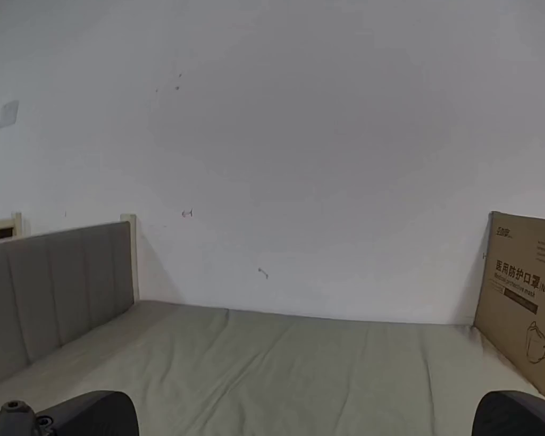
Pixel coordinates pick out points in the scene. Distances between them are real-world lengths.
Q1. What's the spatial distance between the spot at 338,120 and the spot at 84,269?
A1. 1075 mm.

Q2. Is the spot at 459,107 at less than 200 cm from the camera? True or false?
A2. True.

